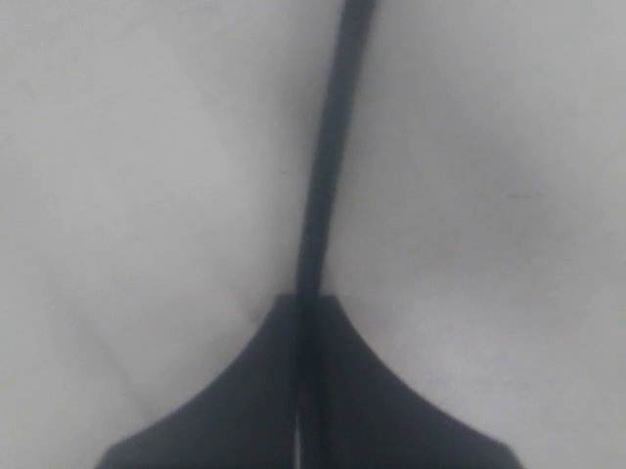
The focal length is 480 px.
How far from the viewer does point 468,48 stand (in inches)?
4.12

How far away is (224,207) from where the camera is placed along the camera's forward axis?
11.9 cm

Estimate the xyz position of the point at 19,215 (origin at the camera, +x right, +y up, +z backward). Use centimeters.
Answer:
(-7.4, -0.1, -12.2)

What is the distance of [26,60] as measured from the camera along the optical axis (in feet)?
0.365

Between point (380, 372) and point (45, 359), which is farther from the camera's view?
point (45, 359)

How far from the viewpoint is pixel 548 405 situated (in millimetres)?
128

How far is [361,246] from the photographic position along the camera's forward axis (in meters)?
0.119

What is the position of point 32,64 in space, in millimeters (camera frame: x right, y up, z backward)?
(-64, 34, -112)

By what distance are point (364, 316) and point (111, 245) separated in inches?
2.65

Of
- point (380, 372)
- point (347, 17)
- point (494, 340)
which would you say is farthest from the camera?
point (494, 340)

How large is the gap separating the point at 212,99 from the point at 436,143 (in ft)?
0.172

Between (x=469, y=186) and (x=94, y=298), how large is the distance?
100mm

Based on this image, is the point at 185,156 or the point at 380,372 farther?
the point at 185,156

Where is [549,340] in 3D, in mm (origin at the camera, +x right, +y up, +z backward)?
(60, -32, -123)

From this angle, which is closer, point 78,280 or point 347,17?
point 347,17

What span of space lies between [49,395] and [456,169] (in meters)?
0.127

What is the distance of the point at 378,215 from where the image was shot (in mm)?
117

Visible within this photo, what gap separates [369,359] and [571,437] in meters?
0.082

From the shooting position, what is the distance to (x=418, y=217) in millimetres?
116

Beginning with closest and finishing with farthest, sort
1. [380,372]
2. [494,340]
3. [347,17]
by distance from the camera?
1. [380,372]
2. [347,17]
3. [494,340]

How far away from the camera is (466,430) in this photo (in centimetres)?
6.2

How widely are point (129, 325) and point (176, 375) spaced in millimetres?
19

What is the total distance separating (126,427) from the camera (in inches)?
5.44
